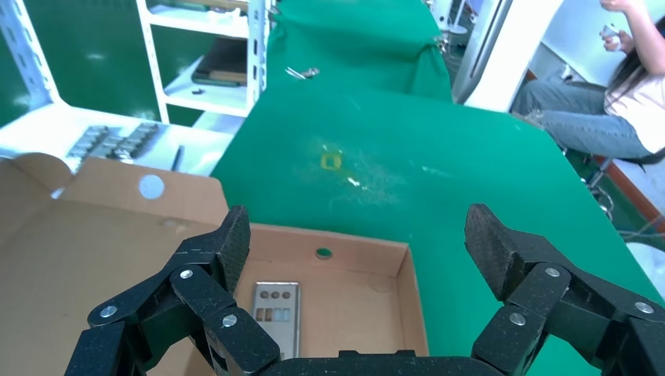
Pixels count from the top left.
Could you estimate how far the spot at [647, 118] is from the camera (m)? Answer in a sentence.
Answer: Relative to the camera, the spot at [647, 118] sits at a depth of 1.352 metres.
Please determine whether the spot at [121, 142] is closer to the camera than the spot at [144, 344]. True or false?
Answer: False
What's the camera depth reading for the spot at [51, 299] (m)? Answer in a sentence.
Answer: Relative to the camera, the spot at [51, 299] sits at a depth of 0.263 metres.
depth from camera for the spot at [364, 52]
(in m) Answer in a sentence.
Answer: The spot at [364, 52] sits 1.128 metres from the camera.
